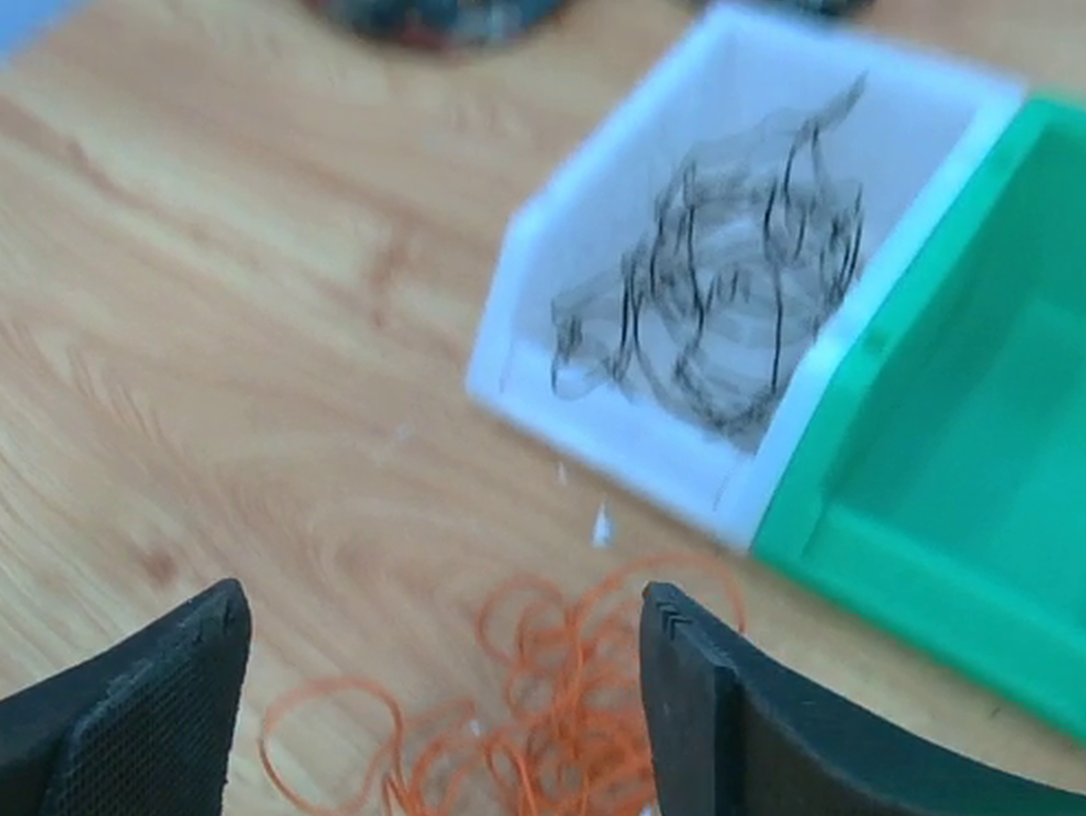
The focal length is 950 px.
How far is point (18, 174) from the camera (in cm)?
50.9
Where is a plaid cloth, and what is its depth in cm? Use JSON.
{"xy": [425, 5], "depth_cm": 48.8}
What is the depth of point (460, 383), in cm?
39.5
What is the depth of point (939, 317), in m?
0.31
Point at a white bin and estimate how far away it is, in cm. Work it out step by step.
Position in the image: (761, 62)
Edge pixels: (580, 461), (848, 30)
Apparent size = √((848 - 580)² + (461 - 30)²) = 508 px
Actual size ≈ 19.1 cm
Distance = focal length × actual size / apparent size = 950 × 19.1 / 508 = 35.7 cm
